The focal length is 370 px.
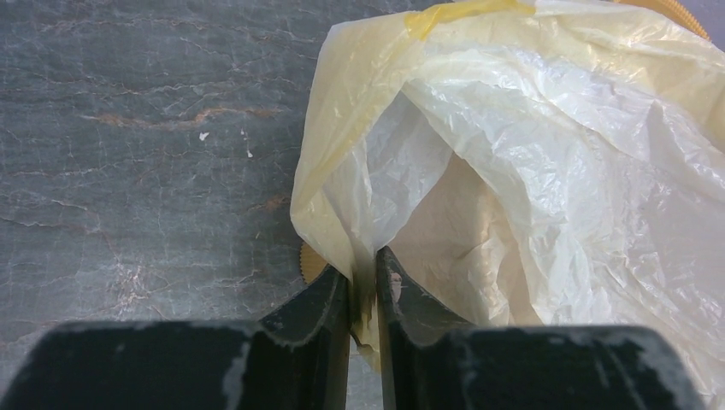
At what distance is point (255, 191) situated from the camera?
38.3cm

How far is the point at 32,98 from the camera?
0.31 metres

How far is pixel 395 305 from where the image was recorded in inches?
3.37

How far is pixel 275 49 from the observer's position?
415 mm

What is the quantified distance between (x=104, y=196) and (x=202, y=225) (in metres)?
0.09

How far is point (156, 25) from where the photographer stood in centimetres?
36.4

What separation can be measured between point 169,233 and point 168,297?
0.193ft

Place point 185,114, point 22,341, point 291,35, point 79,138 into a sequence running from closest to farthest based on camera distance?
point 22,341, point 79,138, point 185,114, point 291,35

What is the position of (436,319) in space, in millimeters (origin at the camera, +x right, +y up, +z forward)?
(14, -24, 77)

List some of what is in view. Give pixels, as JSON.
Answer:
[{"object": "bag", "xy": [530, 154]}]

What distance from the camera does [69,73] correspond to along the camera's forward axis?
1.072ft

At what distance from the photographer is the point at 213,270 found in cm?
35.5

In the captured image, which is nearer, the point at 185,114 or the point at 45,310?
the point at 45,310

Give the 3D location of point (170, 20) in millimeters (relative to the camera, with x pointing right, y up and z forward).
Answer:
(-200, 189, 370)

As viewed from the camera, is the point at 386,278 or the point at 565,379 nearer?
the point at 565,379

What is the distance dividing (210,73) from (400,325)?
388 mm

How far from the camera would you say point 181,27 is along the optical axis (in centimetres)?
37.4

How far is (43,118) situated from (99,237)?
0.11 meters
